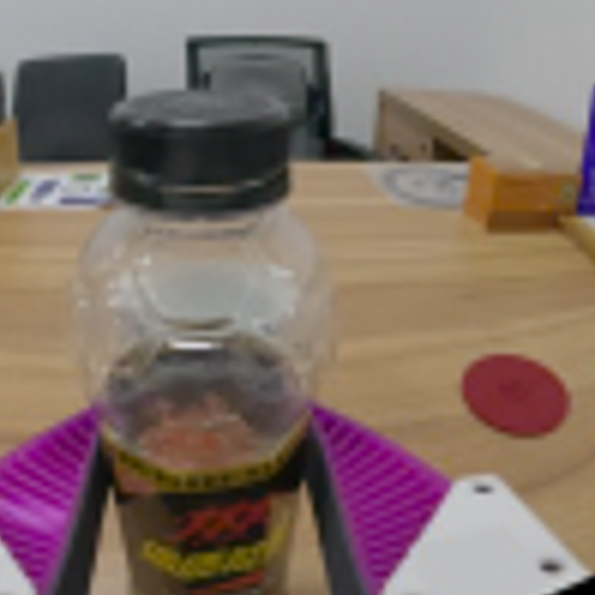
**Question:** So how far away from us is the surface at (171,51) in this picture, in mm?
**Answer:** 1621 millimeters

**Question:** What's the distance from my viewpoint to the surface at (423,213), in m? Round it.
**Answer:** 0.67 meters

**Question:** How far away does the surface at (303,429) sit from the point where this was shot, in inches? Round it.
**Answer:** 5 inches

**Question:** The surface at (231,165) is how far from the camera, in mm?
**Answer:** 96 millimeters

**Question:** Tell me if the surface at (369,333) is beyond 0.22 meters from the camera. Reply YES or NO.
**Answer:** YES

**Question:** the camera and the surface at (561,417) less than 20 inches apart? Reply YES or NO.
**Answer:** YES

